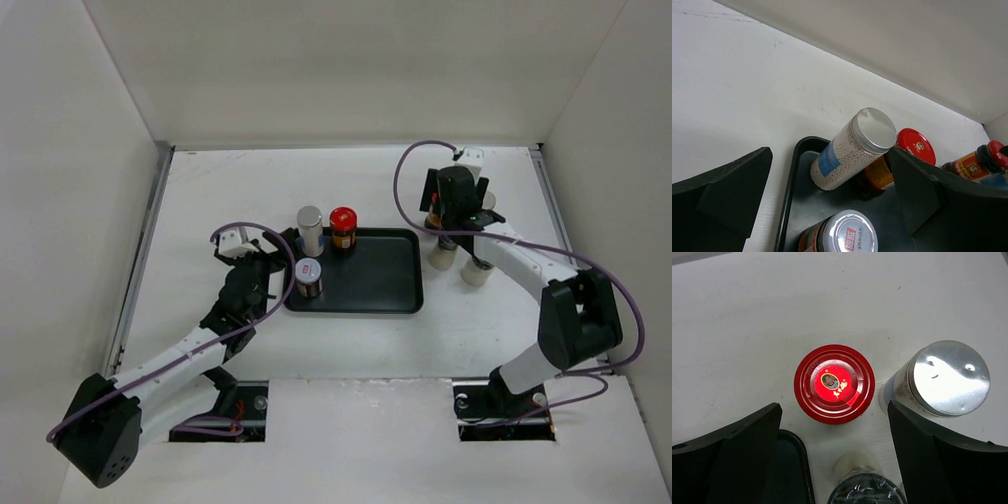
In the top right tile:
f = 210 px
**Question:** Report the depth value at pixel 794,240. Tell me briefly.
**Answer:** The distance from the camera to pixel 794,240 is 0.271 m.

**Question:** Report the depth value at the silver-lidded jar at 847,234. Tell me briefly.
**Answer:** The distance from the camera to the silver-lidded jar at 847,234 is 0.210 m.

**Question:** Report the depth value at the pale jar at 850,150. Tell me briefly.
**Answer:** The distance from the camera to the pale jar at 850,150 is 0.246 m.

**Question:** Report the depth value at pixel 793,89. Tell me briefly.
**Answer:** The distance from the camera to pixel 793,89 is 0.421 m.

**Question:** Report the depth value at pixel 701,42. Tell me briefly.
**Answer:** The distance from the camera to pixel 701,42 is 0.377 m.

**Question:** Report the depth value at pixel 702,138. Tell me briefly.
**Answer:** The distance from the camera to pixel 702,138 is 0.287 m.

